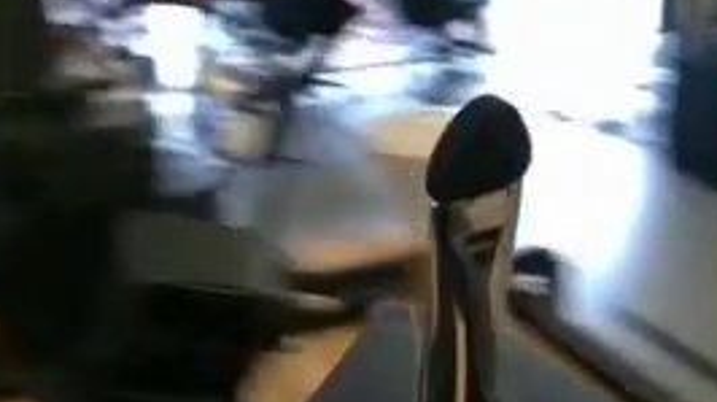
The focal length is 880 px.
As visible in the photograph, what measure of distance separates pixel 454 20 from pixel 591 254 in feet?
8.003

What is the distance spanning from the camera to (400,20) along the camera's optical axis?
4969 millimetres

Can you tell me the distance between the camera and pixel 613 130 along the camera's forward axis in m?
4.285

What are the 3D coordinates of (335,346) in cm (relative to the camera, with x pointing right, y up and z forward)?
(-1.7, -11.1, 67.4)

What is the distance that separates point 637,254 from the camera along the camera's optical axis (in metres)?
2.924

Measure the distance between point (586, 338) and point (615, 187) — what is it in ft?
9.967

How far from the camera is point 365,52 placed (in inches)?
194.38

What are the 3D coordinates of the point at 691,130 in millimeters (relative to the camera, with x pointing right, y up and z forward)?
(1356, 286, 3556)

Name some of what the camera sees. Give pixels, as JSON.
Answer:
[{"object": "makeup brush", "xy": [467, 195]}]

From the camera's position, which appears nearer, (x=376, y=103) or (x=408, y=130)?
(x=408, y=130)

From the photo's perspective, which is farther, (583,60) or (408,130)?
(583,60)

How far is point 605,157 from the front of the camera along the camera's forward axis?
3954 millimetres

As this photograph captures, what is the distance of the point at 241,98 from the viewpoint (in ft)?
13.388

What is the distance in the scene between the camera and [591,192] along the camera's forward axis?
3.533m

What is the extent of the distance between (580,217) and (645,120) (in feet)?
3.940

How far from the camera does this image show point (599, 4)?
17.370 feet

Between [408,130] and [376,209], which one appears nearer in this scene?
[408,130]

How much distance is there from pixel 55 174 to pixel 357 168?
373.8 cm
